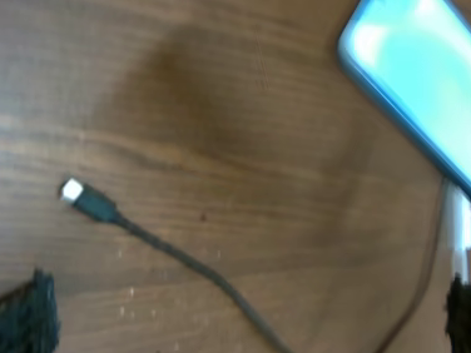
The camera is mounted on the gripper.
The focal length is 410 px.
How far past the fingertips, in the pointing direction, is the phone seen at (417, 60) in cm? Return JSON.
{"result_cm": 10.0}
sideways move needed to align with the phone seen at (417, 60) in cm? Return JSON. Positive means left.
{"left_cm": -6.9}
